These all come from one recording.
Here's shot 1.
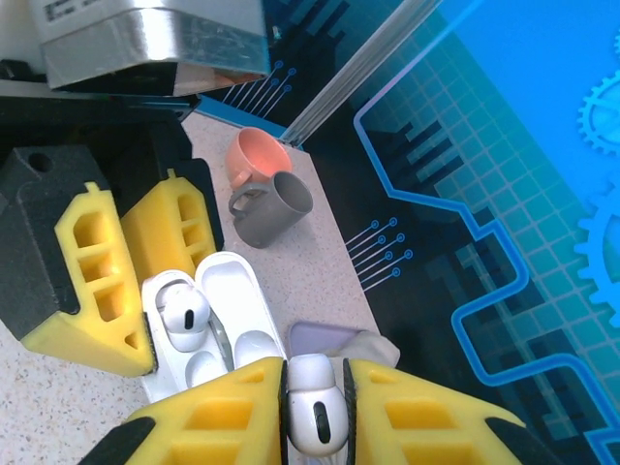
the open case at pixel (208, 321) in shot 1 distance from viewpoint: 137 millimeters
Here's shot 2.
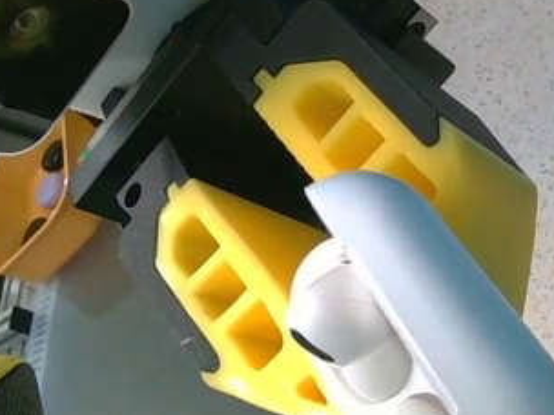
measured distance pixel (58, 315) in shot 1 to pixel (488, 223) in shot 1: 644 millimeters
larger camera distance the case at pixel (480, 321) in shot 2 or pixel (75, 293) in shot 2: pixel (75, 293) in shot 2
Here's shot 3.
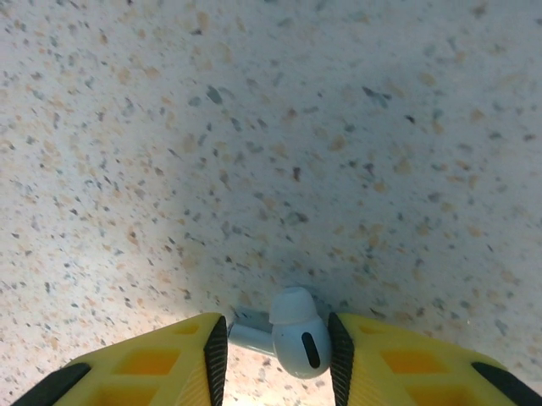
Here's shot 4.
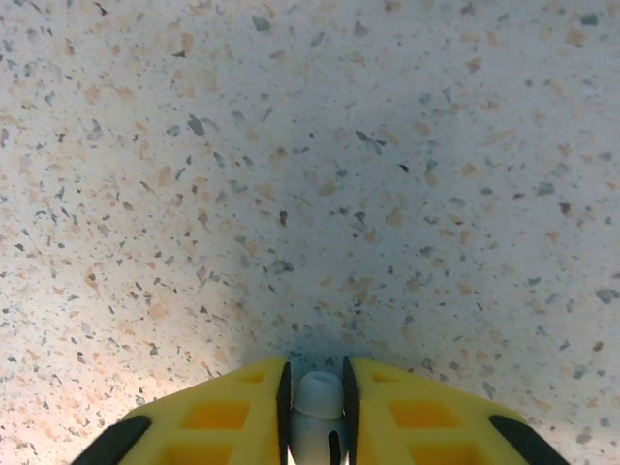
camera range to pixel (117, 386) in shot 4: 108 millimeters
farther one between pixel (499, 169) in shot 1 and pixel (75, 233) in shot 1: pixel (499, 169) in shot 1
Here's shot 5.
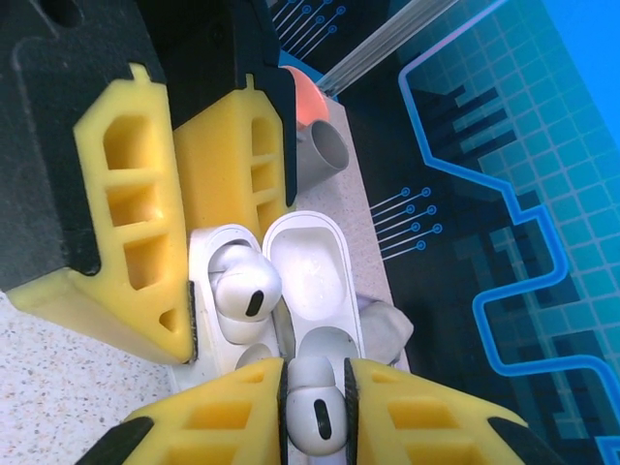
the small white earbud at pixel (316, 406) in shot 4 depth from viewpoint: 83 millimeters
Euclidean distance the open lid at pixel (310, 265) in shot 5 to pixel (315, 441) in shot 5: 40 millimeters
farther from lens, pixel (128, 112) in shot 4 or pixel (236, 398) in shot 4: pixel (128, 112) in shot 4
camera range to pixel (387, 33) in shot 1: 777 millimeters
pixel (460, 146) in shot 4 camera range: 78 millimeters
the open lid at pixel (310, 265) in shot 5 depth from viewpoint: 97 millimeters
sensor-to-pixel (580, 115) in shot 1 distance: 558 millimeters
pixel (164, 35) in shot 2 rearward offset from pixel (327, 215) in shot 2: 61 millimeters
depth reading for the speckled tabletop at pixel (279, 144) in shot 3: 84 millimeters
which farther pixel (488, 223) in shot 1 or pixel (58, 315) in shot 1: pixel (488, 223) in shot 1
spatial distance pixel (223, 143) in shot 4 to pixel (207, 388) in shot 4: 53 millimeters
